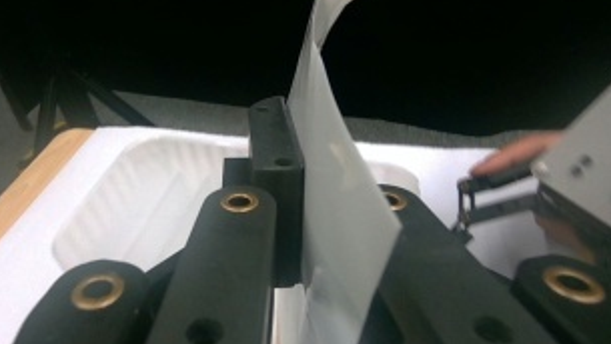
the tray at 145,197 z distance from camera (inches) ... 14.3
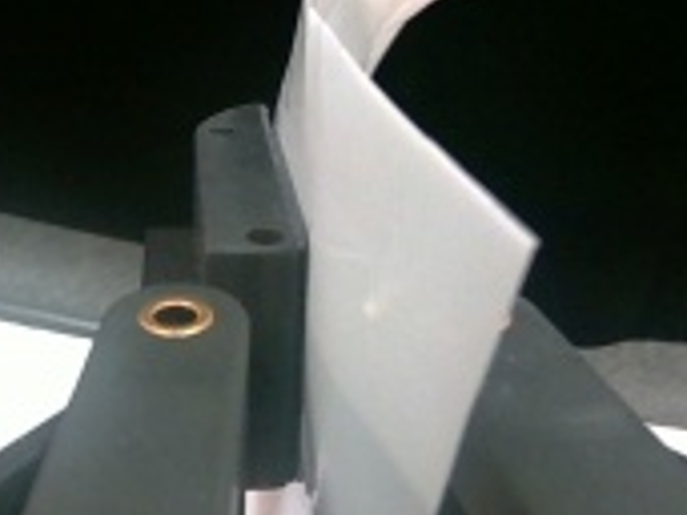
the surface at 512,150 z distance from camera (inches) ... 49.0
